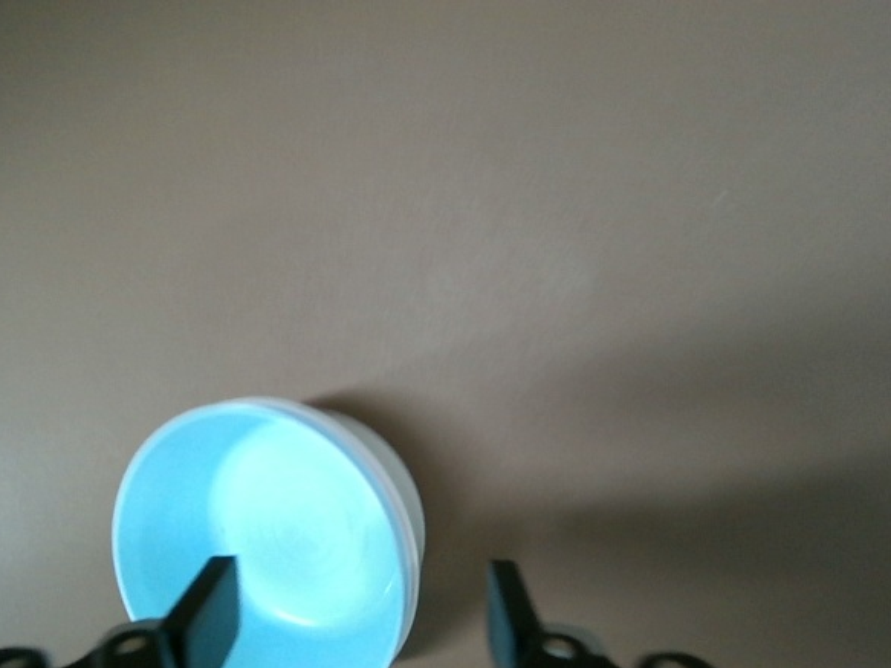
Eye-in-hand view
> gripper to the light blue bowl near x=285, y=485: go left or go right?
Left.
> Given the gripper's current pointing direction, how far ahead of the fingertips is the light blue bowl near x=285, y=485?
Roughly 94 millimeters.
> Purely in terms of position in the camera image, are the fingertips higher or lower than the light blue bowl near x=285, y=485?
Lower.
